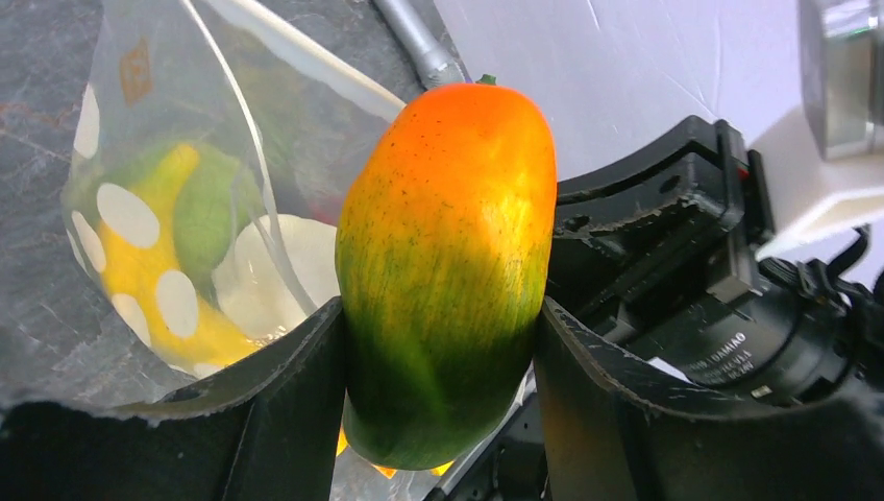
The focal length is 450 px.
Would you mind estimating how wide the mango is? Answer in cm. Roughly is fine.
6 cm

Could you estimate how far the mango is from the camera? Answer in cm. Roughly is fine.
11 cm

